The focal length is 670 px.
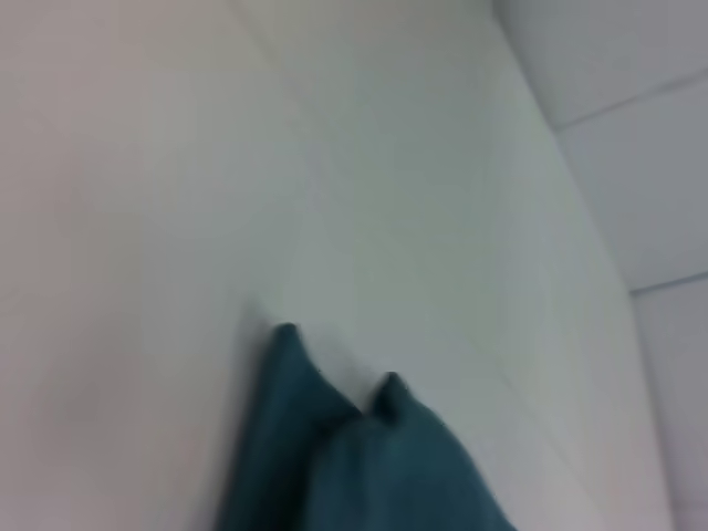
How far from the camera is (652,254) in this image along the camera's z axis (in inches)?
46.43

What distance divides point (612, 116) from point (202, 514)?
0.935 m

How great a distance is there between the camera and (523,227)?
2.505ft

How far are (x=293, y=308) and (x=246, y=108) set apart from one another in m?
0.100

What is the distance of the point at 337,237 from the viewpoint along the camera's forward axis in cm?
36.7

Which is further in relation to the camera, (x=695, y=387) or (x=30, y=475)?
(x=695, y=387)

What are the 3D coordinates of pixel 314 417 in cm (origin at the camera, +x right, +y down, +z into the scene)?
(-1.3, 6.1, 28.0)

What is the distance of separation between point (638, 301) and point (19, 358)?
1188 millimetres

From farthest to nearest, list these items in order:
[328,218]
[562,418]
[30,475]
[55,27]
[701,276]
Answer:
[701,276], [562,418], [328,218], [55,27], [30,475]

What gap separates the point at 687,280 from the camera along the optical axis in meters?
1.175

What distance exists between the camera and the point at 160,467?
0.716ft

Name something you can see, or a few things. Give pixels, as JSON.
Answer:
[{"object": "shirt", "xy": [354, 454]}]

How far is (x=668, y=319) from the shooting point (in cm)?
115.6

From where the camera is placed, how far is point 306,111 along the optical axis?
380 millimetres

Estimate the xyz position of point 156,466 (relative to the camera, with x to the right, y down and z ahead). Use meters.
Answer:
(-0.061, 0.063, 0.217)

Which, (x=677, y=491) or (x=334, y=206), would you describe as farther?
(x=677, y=491)

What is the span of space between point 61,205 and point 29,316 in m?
0.040

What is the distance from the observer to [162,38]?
0.284 meters
